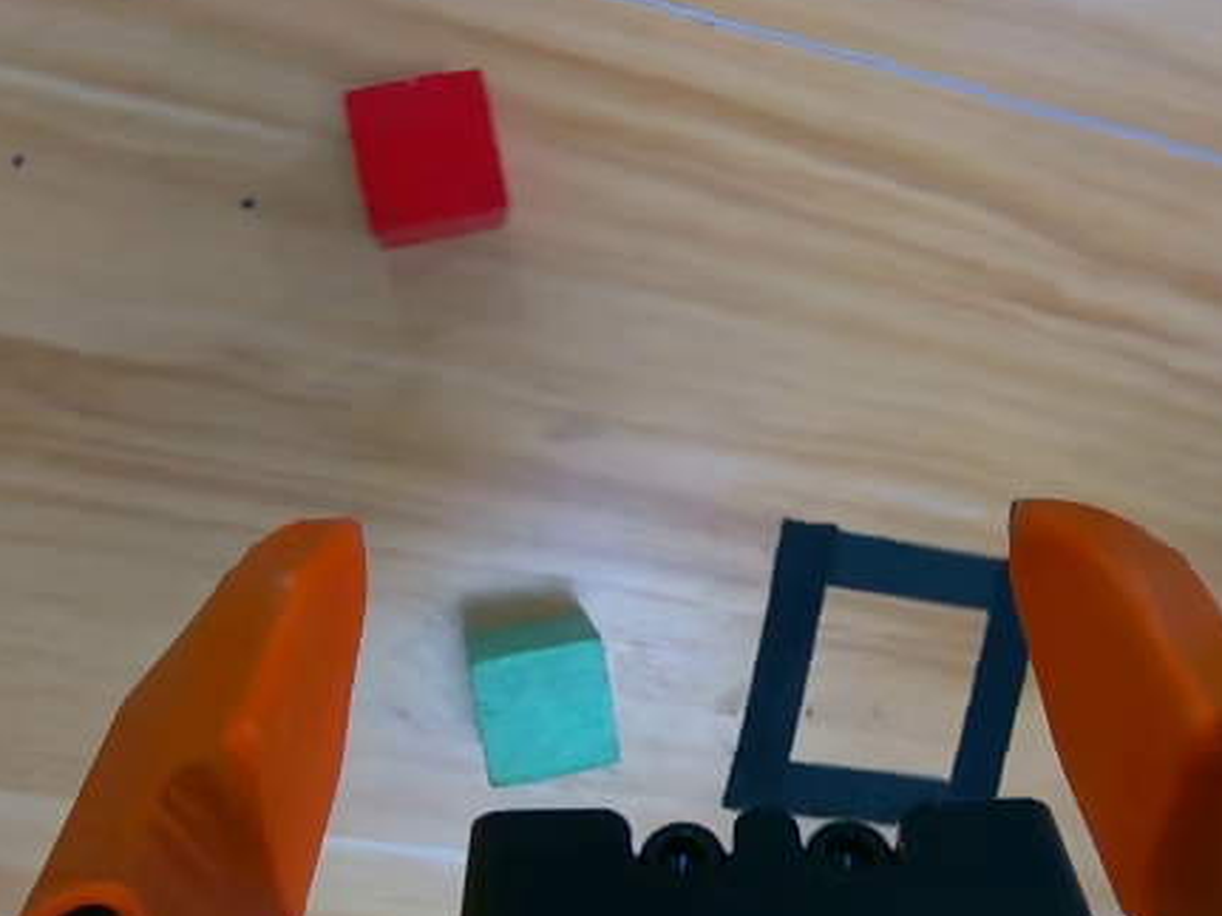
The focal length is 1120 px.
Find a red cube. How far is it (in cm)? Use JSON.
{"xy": [426, 140], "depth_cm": 30.8}
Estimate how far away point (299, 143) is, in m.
0.341
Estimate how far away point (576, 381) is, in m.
0.363
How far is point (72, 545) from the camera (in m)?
0.342
